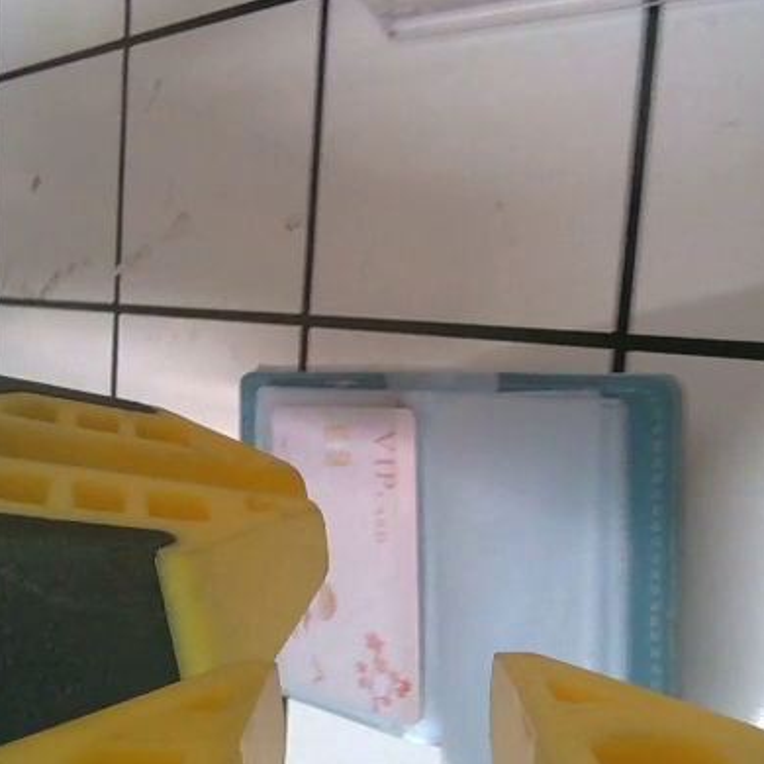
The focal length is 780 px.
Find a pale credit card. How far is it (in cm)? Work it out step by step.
Position in the image: (359, 563)
Edge pixels: (342, 404), (351, 716)
Size in the image = √((351 − 342)² + (716 − 404)²) = 312 px
Physical size ≈ 9.4 cm
Depth = focal length × physical size / size in the image = 780 × 9.4 / 312 = 23.5 cm
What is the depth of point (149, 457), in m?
0.137
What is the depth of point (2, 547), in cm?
9.7
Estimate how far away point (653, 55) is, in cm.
17.3
